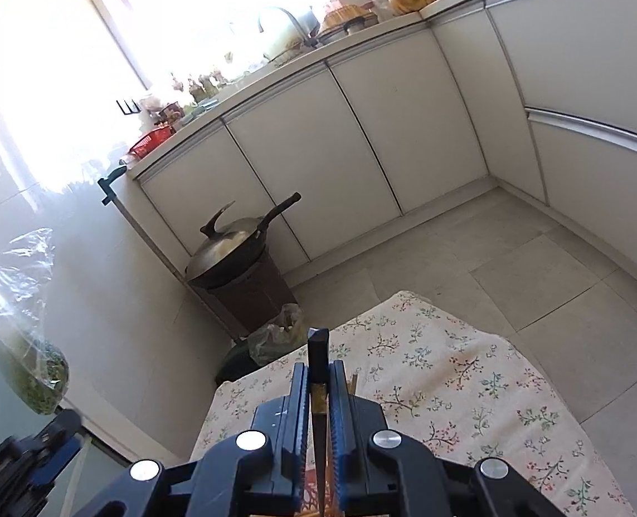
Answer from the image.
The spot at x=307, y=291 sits 137 cm from the camera.
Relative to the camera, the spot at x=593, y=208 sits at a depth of 65 cm.
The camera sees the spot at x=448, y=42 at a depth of 93 cm.
